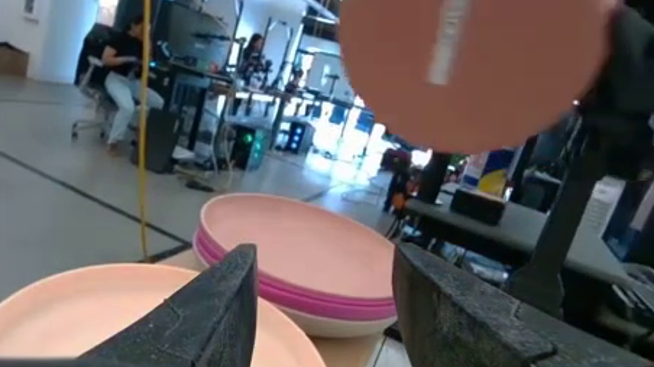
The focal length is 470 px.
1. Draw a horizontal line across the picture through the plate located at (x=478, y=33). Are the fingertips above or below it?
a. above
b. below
b
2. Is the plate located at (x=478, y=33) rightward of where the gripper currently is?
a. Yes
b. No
a
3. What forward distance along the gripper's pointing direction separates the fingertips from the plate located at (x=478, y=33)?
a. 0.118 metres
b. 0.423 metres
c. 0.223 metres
c
